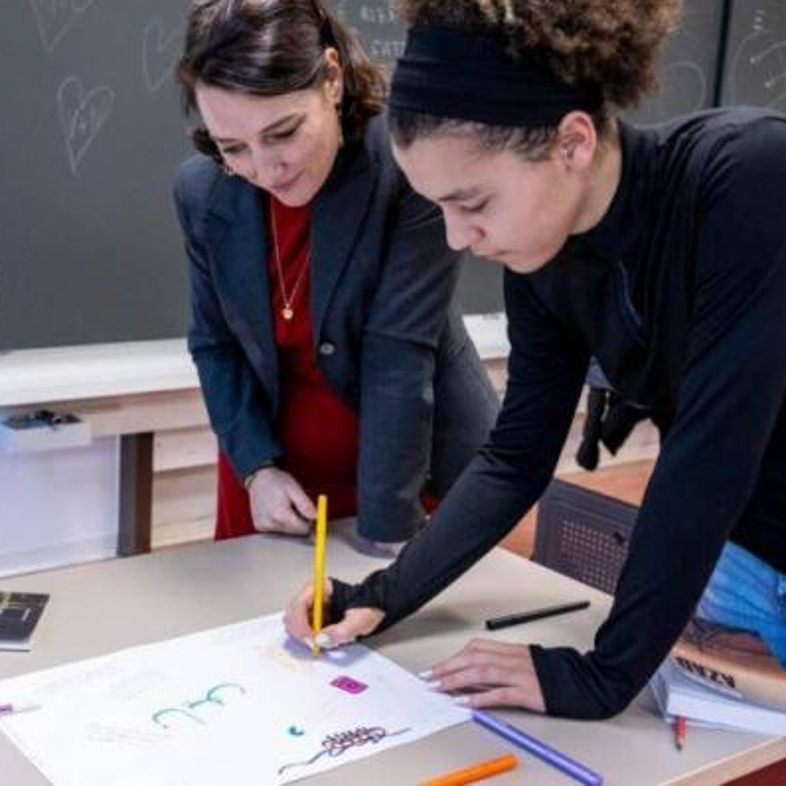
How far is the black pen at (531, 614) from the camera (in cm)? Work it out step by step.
Opposite edges: (485, 626), (590, 602)
Physical span parallel to the image plane ~ 12.1 cm
Span in pixels = sqrt((590 - 485)**2 + (626 - 602)**2) = 108 px
Focal length ~ 1090 px
Distance = focal length * physical span / span in pixels = 1090 * 12.1 / 108 = 122.1 cm
